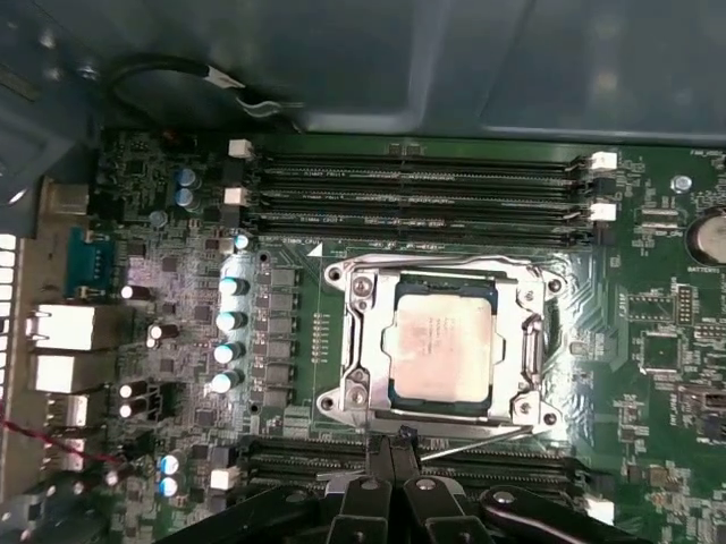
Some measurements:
**Question:** Distance from camera to the surface at (x=266, y=138): does it exceed 40 centimetres?
**Answer:** No

**Question:** what's the real distance the cpu at (x=442, y=346) to the surface at (x=51, y=107)
Give it in centimetres. No need to be exact. Tell me briefly.
**Answer:** Best guess: 16 centimetres.

**Question:** Camera-to-surface at (x=685, y=196) range in centimetres? No need to be exact. Tell me briefly.
**Answer:** Depth: 19 centimetres.

**Question:** Work out how far the surface at (x=685, y=196) is from the surface at (x=266, y=138). Give it in centimetres. No need to be exact. Tell me briefly.
**Answer:** Roughly 19 centimetres.

**Question:** Could you work out the distance between the surface at (x=565, y=295) and the surface at (x=661, y=188) in centimetres? No need to be exact. Tell me briefly.
**Answer:** 6 centimetres

**Question:** In terms of depth, which comes first from the camera: the cpu at (x=442, y=346) or the surface at (x=51, y=107)? Tell me briefly.
**Answer:** The surface at (x=51, y=107) is closer.

